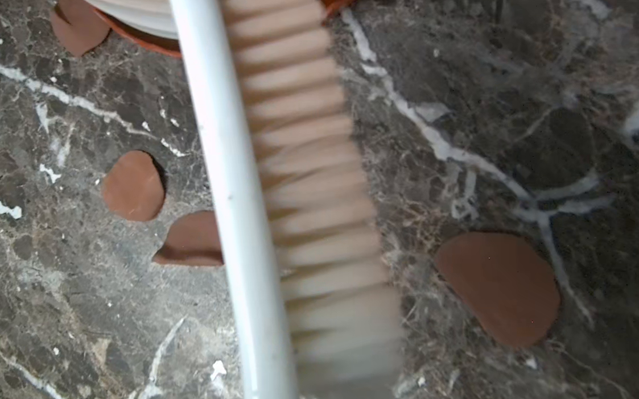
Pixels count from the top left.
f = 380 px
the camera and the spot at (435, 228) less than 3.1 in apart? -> no
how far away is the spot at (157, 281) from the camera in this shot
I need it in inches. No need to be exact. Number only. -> 8
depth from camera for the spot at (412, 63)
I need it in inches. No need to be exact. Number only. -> 7
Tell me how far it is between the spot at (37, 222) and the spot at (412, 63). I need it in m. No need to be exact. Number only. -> 0.24
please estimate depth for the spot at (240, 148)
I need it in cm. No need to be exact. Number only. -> 7
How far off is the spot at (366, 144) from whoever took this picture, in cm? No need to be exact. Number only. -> 19
